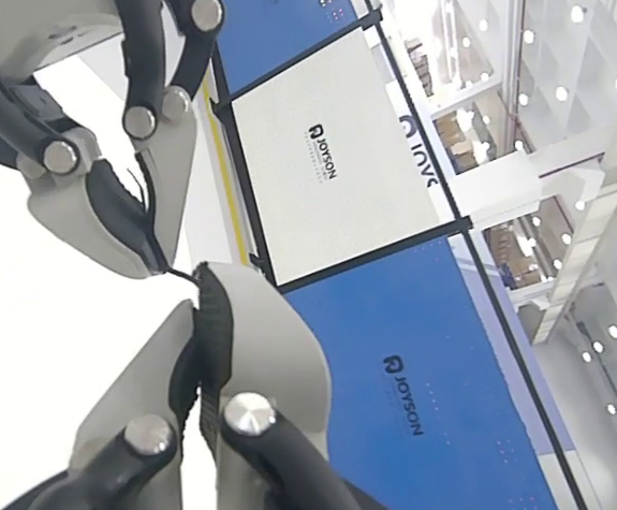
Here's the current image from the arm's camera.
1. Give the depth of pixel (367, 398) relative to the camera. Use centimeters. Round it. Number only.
200
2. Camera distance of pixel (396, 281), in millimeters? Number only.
2228
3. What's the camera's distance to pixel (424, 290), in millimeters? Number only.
2162
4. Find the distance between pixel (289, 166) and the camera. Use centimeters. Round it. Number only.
268
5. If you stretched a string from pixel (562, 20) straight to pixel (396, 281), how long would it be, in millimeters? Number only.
3915
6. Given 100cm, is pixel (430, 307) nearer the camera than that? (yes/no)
no
